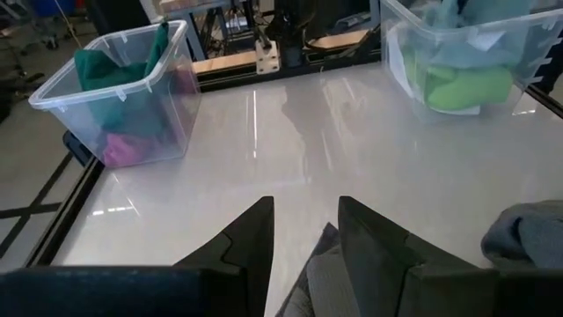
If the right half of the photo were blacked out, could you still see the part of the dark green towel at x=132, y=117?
yes
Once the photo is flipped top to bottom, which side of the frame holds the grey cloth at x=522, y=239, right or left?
right
